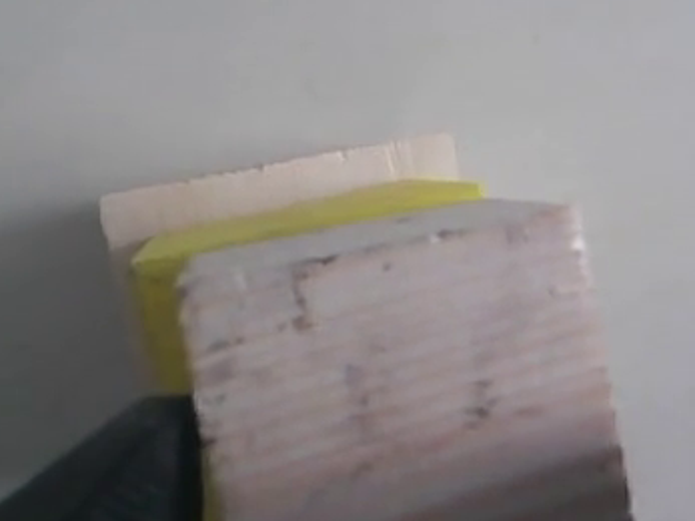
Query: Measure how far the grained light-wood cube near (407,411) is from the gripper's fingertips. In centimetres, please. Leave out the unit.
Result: 2.0
